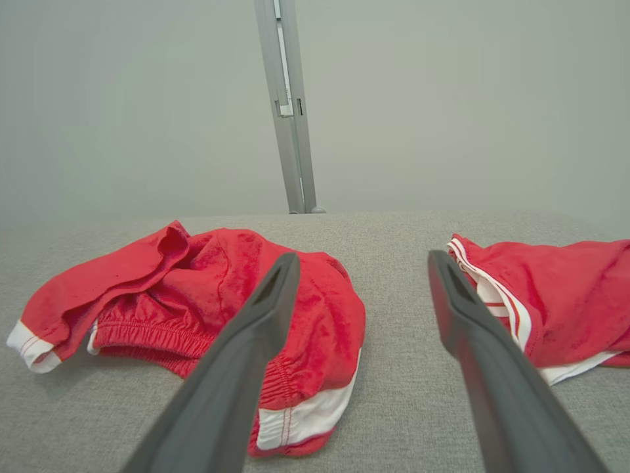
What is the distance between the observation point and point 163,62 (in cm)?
72.7

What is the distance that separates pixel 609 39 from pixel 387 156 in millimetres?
496

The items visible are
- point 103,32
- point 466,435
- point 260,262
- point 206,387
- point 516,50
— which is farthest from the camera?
point 103,32

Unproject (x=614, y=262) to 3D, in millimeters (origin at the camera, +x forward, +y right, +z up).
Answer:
(259, 270, -24)

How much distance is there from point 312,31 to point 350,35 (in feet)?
0.263

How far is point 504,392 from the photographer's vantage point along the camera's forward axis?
2.34 inches

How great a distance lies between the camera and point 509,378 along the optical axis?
0.201 ft

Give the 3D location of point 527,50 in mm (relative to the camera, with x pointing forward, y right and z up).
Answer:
(596, 428, 376)

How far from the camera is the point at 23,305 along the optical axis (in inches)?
14.23

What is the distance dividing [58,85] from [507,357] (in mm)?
1033

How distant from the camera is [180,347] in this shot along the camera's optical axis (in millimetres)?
253

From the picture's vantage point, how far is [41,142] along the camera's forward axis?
0.870m

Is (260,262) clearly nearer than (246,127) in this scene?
Yes

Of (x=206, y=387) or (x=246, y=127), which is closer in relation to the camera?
(x=206, y=387)

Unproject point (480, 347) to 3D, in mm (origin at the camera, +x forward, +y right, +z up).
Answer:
(69, 37, -25)

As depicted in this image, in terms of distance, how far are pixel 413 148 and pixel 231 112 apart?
0.425 meters

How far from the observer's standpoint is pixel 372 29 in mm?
637

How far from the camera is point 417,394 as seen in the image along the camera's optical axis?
0.710 feet

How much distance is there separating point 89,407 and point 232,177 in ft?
2.126

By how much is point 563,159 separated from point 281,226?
2.193 feet

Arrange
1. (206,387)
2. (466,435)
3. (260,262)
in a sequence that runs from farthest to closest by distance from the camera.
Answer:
(260,262)
(466,435)
(206,387)

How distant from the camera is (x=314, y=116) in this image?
74.1 centimetres

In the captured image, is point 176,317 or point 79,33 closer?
point 176,317
